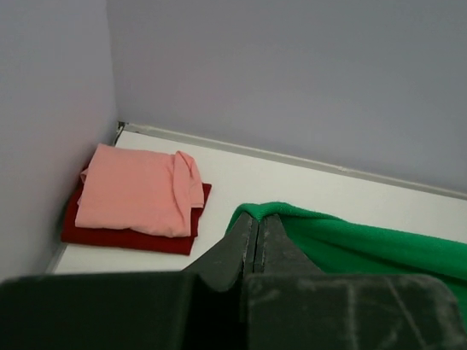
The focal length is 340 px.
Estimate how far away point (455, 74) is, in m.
0.75
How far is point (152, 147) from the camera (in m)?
0.82
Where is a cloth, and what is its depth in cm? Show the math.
Pixel: (147, 192)
Edge pixels: (84, 184), (202, 197)
Apparent size = √((202 − 84)² + (197 − 184)²) = 119 px
Physical size ≈ 22.6 cm
Depth = focal length × physical size ÷ apparent size = 340 × 22.6 ÷ 119 = 64.6 cm
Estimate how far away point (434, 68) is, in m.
0.74
